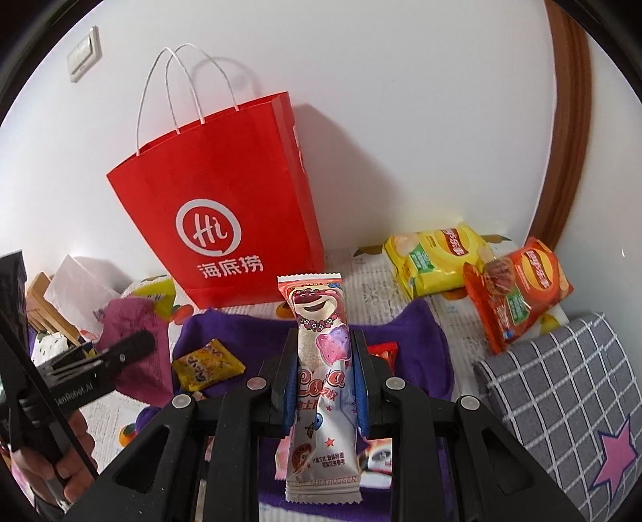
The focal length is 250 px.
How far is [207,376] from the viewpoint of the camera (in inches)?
9.93

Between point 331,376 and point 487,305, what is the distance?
0.854ft

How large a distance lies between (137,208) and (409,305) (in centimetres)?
35.5

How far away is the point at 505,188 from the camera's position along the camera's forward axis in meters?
0.346

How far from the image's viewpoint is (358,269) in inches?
15.63

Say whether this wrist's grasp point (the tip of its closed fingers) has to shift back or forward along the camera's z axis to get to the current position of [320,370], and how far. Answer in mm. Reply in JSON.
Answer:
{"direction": "back", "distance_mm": 36}

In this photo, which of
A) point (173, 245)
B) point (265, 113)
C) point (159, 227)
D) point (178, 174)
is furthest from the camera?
point (173, 245)

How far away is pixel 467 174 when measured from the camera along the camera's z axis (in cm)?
33.5

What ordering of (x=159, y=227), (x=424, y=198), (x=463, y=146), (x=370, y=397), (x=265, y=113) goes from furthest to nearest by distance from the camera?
1. (x=424, y=198)
2. (x=463, y=146)
3. (x=159, y=227)
4. (x=265, y=113)
5. (x=370, y=397)

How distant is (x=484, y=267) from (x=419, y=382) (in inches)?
6.76

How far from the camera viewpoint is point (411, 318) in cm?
27.0

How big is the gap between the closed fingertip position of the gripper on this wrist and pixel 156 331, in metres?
0.147

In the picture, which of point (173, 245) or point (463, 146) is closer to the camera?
point (173, 245)

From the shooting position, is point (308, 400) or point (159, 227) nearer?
point (308, 400)

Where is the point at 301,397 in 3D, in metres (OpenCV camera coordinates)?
(-0.009, 0.048, 0.086)

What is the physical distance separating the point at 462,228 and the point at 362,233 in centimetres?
17.0

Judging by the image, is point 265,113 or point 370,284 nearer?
point 265,113

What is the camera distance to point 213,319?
0.316 meters

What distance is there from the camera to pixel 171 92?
22.5cm

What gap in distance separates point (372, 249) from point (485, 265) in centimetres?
19.8

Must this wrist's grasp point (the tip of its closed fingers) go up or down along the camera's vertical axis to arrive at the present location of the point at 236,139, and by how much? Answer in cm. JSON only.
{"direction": "up", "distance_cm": 15.8}

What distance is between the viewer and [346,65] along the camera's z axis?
229mm

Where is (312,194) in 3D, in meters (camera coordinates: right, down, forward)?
(-0.019, -0.119, 0.367)

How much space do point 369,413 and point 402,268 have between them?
285mm

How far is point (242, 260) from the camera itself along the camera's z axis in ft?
0.983

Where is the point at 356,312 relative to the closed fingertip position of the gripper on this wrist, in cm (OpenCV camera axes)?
(4.2, 1.9, 20.6)

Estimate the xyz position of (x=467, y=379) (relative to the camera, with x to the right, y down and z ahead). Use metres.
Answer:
(0.163, 0.123, 0.232)
